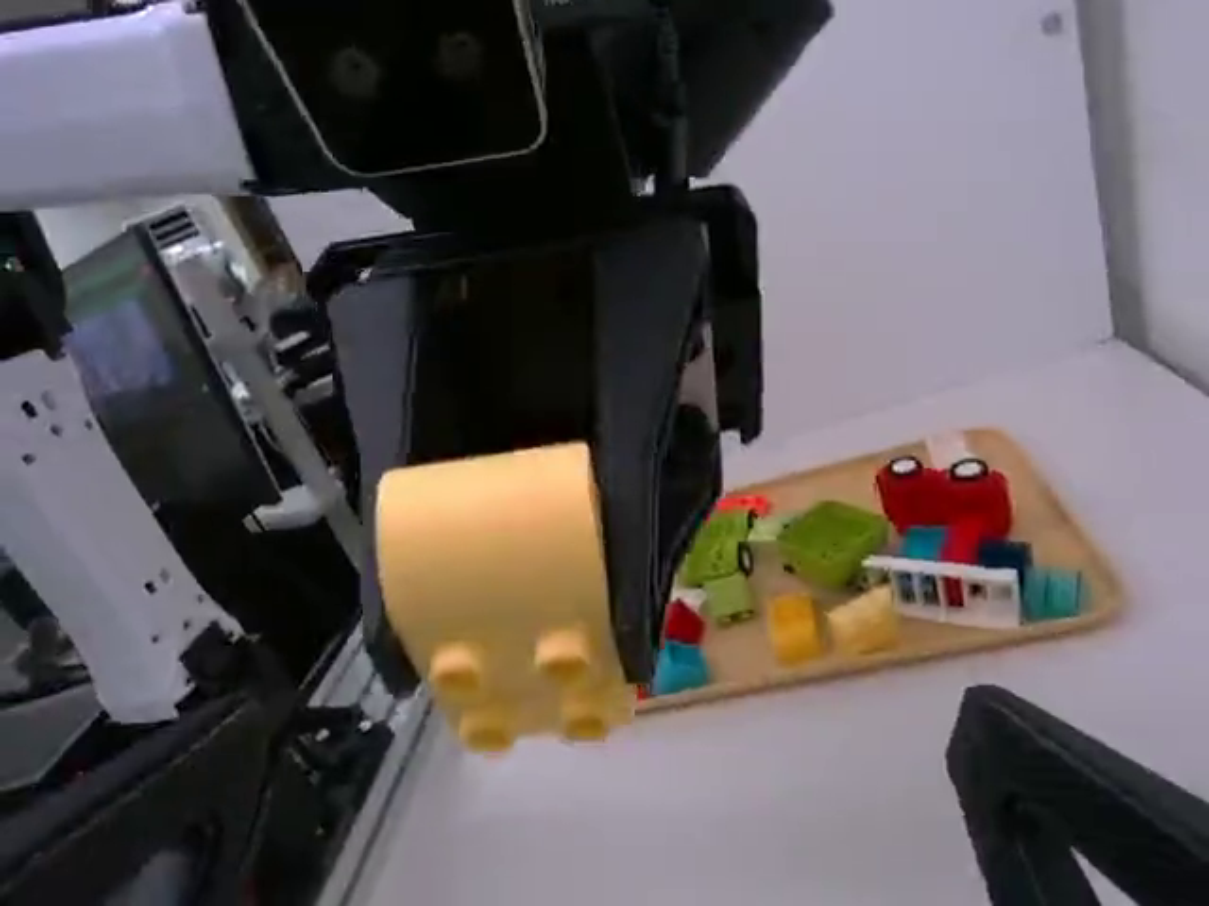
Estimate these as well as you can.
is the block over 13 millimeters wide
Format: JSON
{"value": true}
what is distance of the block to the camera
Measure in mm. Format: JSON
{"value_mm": 105}
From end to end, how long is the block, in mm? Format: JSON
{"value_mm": 46}
